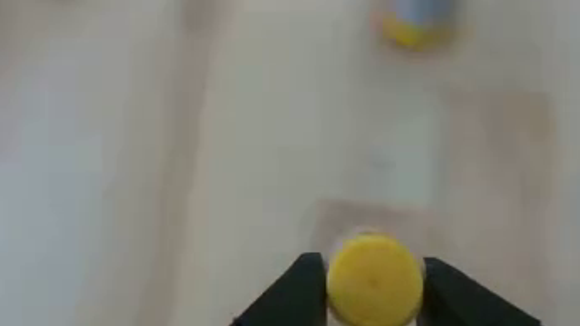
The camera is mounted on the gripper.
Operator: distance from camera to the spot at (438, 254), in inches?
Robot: around 7.5 in
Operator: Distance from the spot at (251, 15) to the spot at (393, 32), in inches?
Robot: around 2.4 in
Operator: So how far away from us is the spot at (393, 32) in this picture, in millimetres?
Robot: around 202 mm
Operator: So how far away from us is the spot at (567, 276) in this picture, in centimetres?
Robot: around 18.0 cm
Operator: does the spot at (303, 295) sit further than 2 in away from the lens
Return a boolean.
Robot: true
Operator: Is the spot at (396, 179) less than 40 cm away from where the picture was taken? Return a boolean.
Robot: true
